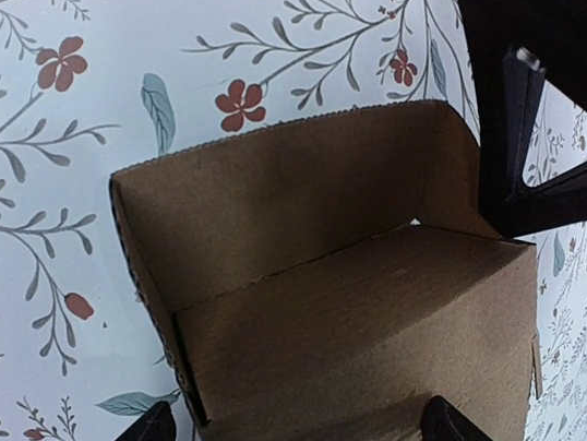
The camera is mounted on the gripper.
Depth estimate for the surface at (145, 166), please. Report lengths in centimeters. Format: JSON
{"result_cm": 10.5}
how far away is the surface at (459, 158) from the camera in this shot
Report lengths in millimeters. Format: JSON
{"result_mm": 117}
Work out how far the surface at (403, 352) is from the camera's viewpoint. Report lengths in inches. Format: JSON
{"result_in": 3.2}
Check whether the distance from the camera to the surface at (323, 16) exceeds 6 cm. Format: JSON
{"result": true}
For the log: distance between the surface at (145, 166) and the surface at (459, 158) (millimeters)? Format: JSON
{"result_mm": 101}
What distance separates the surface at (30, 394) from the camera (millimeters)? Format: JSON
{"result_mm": 102}
